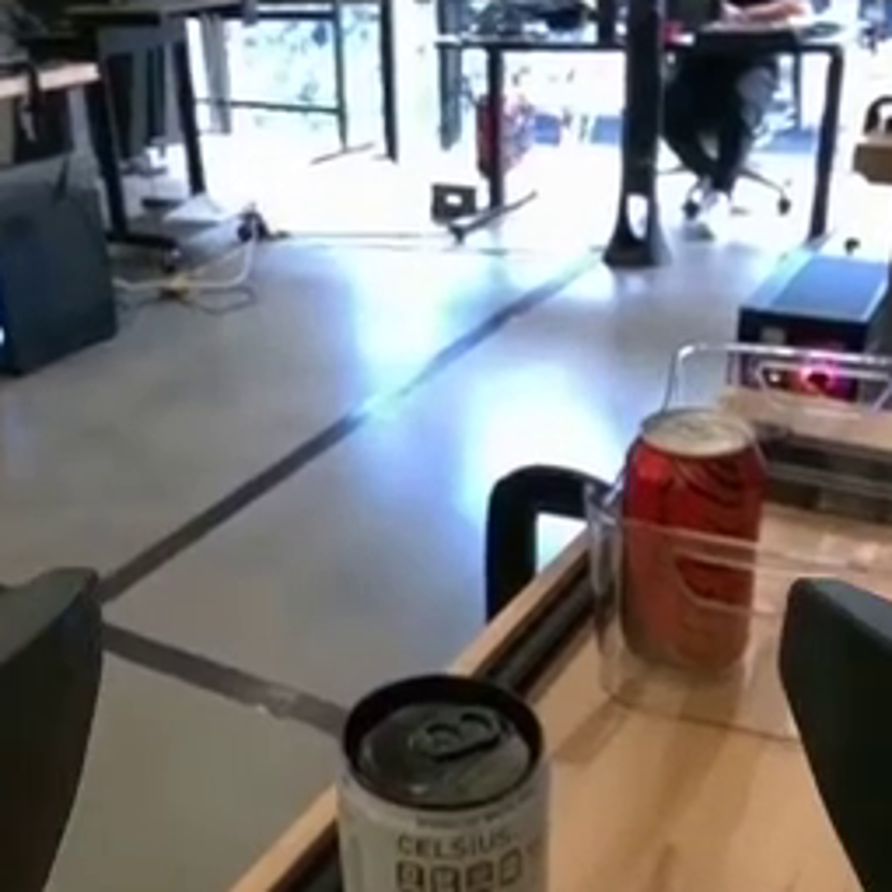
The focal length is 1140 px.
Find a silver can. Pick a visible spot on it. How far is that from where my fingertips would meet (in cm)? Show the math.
Where the fingertips would meet: at (452, 632), depth ≈ 11.0 cm
Silver can: at (442, 820), depth ≈ 27.9 cm
Forward = object depth − fingertip depth = 27.9 − 11.0 = 16.9 cm
Right of the fingertips ≈ 1.3 cm
Down from the fingertips ≈ 7.6 cm
Distance = √(forward² + right² + down²) = √(16.9² + 1.3² + 7.6²) = 18.6 cm
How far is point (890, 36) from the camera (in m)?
3.847
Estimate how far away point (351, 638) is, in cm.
208.0
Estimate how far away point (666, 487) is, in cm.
54.3
